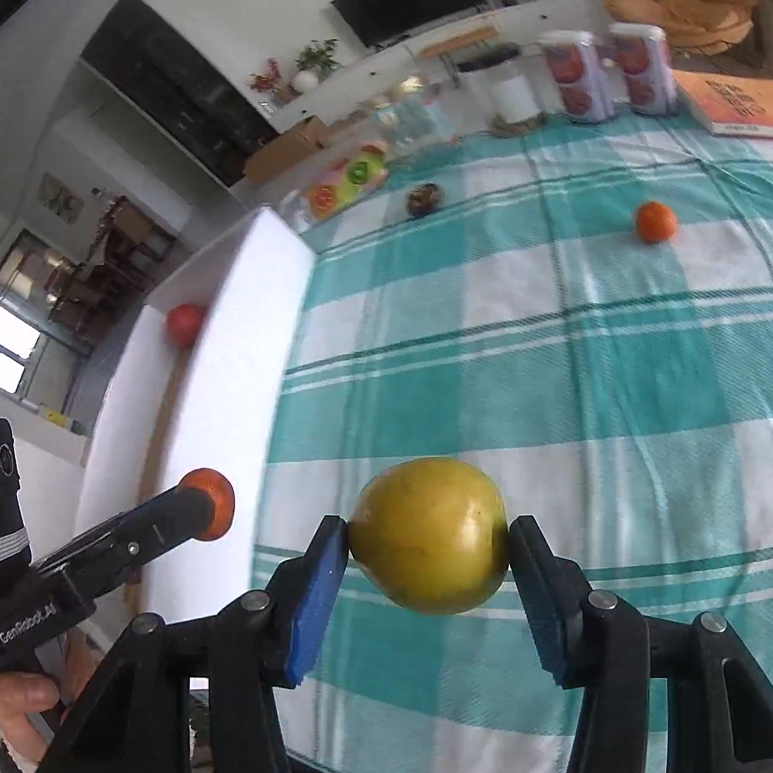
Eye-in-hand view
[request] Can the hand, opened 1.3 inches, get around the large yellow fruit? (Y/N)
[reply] N.
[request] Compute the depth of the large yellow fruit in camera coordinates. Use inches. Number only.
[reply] 3.9
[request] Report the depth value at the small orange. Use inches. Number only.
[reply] 9.1
